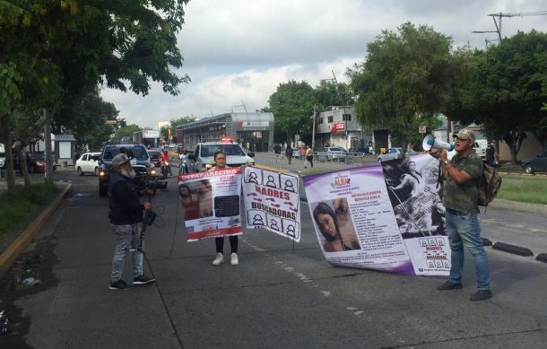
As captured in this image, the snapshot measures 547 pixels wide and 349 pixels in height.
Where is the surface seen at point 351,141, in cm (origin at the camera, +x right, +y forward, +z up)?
(1070, 7950, 452)

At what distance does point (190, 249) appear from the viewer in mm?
10133

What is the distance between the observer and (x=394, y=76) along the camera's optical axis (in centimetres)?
3334

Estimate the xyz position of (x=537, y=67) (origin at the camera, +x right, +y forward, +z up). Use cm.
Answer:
(1708, 3772, 690)

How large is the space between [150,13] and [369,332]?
33.2ft

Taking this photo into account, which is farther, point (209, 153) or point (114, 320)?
point (209, 153)

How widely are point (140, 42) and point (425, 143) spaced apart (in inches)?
587

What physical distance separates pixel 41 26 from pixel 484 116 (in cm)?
3801

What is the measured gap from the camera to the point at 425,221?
7211 mm

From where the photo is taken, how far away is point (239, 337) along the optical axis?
538 cm

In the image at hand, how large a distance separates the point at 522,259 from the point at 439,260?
239 cm

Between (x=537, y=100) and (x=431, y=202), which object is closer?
(x=431, y=202)

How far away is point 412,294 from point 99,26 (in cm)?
894

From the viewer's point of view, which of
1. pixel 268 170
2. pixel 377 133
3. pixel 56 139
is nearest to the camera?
pixel 268 170

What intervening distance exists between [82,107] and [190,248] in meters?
42.5

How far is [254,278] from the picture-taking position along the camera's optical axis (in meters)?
7.76

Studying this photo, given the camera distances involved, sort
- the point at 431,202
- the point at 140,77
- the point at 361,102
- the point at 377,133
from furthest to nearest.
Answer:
1. the point at 377,133
2. the point at 361,102
3. the point at 140,77
4. the point at 431,202

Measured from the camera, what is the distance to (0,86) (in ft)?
27.1

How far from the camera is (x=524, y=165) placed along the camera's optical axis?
33.9 m

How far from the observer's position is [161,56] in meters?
20.1

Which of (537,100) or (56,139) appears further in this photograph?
(56,139)

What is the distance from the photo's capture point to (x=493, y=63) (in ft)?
130

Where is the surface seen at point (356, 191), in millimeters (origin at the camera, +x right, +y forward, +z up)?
(1100, 7730, -226)
